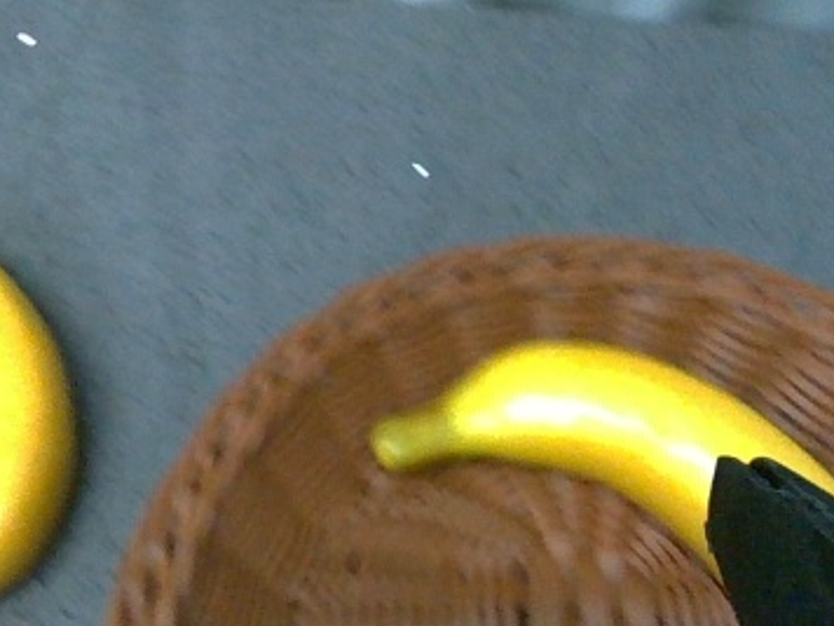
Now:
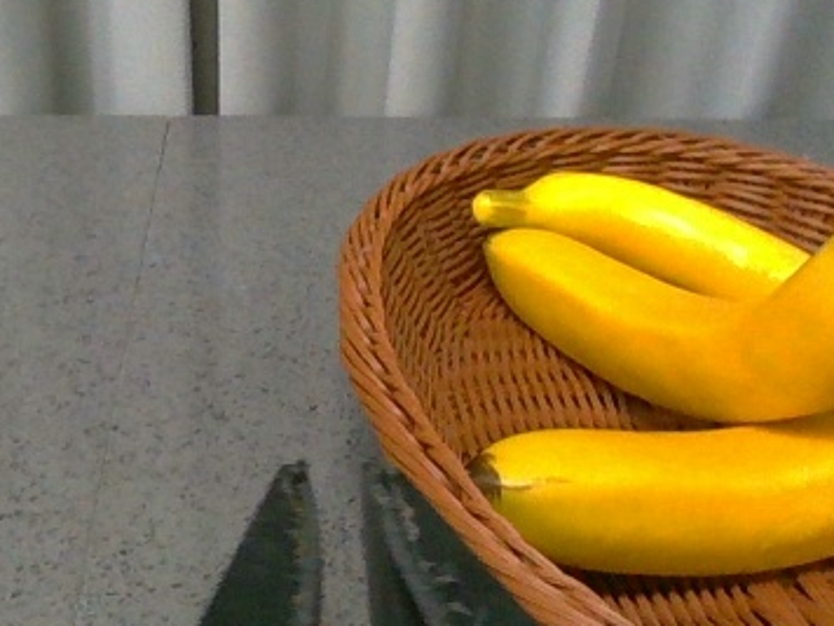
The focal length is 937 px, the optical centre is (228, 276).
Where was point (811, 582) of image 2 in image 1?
out of view
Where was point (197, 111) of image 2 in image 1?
out of view
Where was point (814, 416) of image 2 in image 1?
out of view
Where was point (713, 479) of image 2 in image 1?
out of view
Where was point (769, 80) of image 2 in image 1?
out of view
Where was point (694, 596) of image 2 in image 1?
out of view
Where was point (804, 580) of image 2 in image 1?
out of view
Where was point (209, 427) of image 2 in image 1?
out of view
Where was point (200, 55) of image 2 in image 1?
out of view
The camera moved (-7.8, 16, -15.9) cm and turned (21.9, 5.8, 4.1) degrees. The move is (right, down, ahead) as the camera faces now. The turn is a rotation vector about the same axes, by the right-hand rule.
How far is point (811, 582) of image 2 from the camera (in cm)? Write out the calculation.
Same point in image 1: out of view, so can't triangulate
Estimated depth ~ 28.0 cm
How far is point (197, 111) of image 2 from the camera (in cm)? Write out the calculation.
Same point in image 1: out of view, so can't triangulate
Estimated depth ~ 67.4 cm
